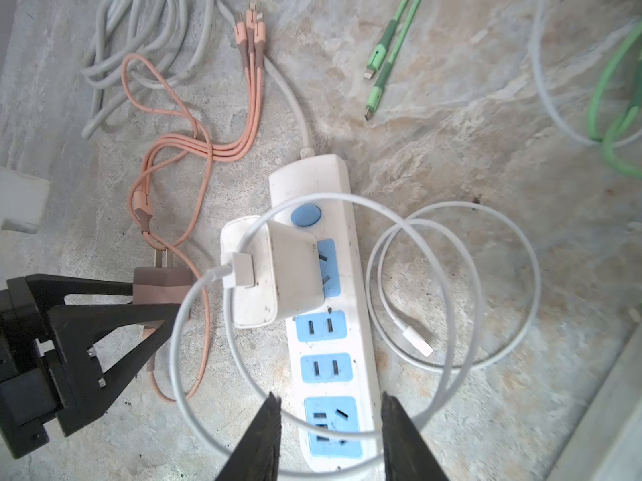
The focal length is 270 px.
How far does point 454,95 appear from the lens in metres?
0.181

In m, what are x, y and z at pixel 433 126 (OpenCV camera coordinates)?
(0.076, -0.071, 0.184)

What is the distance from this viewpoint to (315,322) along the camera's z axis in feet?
0.556

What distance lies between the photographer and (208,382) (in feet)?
0.749

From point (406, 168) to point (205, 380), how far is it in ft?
0.749

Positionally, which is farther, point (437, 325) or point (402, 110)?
point (402, 110)

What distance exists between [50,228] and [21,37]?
24.4 cm

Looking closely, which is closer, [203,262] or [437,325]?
[437,325]

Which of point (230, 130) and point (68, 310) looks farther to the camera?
point (230, 130)

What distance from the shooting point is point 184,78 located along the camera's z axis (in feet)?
0.811

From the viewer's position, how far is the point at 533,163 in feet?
0.528

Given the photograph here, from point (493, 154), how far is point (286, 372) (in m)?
0.201

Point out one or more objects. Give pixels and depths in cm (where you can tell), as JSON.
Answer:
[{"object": "white cube charger", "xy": [281, 275], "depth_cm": 12.1}, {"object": "coiled grey cord", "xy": [168, 21]}, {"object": "power strip", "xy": [313, 175], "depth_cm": 17.9}, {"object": "thin white USB cable", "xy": [459, 203]}, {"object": "round blue button", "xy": [305, 215], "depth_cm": 17.7}]

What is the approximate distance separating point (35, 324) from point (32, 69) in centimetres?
36.5

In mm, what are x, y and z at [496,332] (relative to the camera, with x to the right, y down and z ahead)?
(108, 53, 158)

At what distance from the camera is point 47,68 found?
1.147 feet

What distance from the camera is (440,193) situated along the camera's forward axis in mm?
178

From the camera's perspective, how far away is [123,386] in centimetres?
17.4
